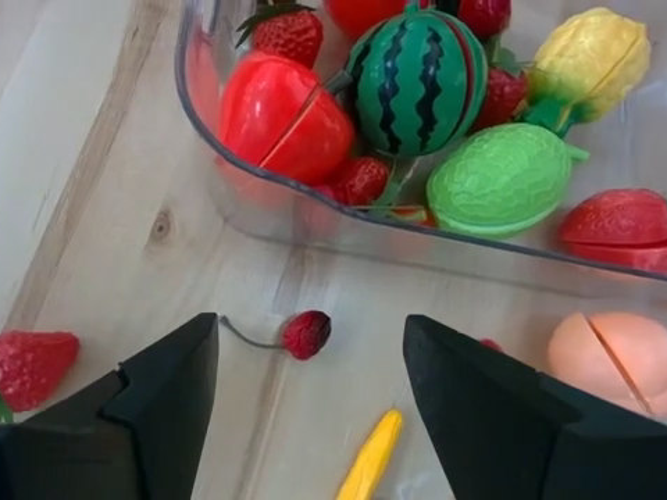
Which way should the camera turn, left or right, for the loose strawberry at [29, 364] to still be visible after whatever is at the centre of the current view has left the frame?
Left.
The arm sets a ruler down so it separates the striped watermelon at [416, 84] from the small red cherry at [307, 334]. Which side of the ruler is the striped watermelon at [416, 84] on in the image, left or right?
Right.
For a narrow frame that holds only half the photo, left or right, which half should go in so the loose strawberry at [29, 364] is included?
Left.
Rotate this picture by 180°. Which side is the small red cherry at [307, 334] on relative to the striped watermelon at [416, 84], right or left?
Right.
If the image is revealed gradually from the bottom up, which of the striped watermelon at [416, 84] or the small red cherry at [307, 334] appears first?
The small red cherry.
